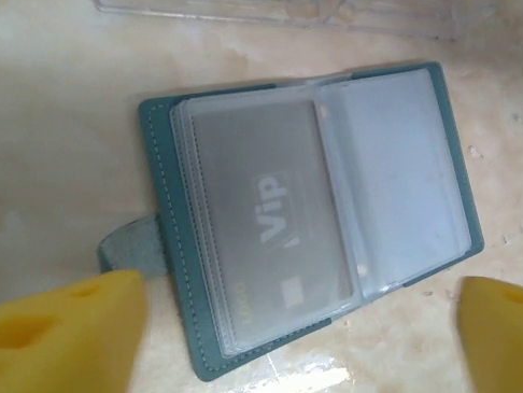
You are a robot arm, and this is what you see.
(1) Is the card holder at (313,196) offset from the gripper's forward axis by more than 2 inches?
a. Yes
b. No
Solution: b.
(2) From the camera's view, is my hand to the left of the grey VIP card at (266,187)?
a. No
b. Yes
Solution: a.
